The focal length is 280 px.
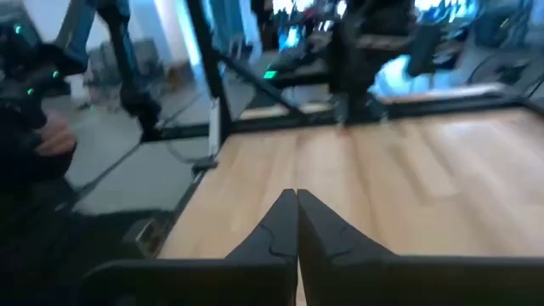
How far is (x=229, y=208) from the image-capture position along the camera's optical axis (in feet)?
1.618

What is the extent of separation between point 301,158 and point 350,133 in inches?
6.11

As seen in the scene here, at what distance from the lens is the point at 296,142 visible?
2.204ft

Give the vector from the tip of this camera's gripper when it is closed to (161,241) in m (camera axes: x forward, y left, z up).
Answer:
(0.324, 0.182, -0.120)

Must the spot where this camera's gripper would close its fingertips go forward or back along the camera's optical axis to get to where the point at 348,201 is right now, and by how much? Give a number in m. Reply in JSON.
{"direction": "forward", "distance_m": 0.348}

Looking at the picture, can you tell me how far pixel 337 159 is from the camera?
573 millimetres

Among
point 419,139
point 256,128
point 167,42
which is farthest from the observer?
point 167,42

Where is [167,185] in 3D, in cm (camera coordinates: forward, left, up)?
(61.2, 22.7, -7.0)

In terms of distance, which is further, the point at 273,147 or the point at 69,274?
the point at 273,147

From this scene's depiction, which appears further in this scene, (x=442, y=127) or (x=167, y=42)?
(x=167, y=42)

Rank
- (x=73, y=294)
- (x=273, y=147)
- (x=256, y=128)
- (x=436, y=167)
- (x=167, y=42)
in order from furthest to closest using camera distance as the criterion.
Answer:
(x=167, y=42), (x=256, y=128), (x=273, y=147), (x=436, y=167), (x=73, y=294)

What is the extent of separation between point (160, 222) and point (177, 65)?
479.0 centimetres

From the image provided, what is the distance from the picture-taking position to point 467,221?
37.7 cm

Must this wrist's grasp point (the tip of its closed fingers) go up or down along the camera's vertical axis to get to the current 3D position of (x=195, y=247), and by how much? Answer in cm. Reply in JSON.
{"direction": "down", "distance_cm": 12.6}

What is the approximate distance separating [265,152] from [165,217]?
27.2 cm

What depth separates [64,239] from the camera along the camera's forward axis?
497 millimetres

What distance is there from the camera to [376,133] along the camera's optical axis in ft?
2.115

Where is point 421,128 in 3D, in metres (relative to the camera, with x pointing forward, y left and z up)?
(0.624, -0.345, 0.058)

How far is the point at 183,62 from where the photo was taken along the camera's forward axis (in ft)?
15.712

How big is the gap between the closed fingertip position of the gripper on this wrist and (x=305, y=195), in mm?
12

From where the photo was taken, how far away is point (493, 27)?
11.921 ft

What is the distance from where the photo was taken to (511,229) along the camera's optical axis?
0.353 meters

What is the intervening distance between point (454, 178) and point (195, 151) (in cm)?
57.7

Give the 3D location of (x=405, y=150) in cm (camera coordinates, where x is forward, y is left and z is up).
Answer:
(56.2, -27.7, 0.8)

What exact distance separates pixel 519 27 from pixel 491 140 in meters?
4.406

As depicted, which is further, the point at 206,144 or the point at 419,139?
the point at 206,144

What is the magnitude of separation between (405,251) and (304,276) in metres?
0.322
